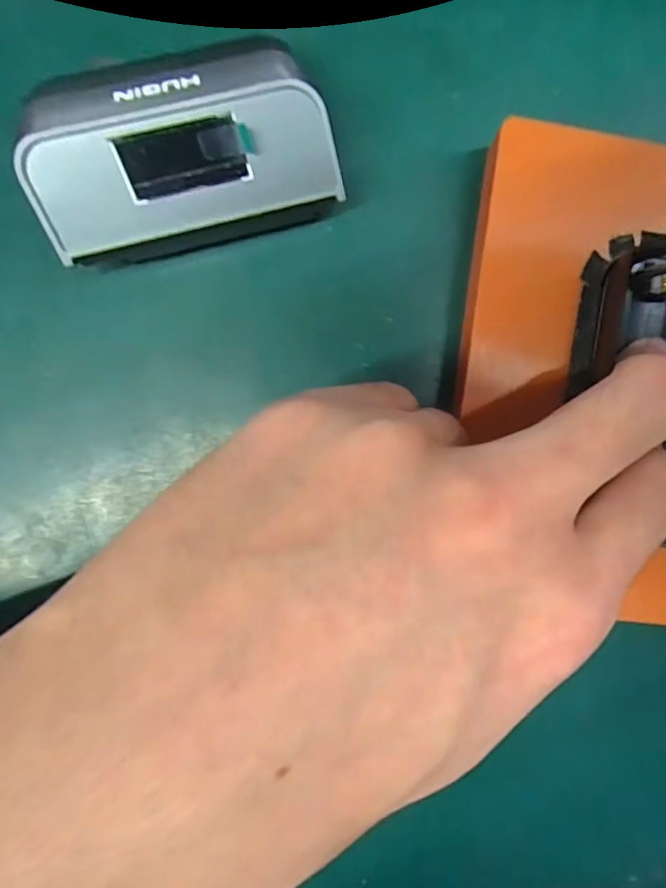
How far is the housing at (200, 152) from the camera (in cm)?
13.8
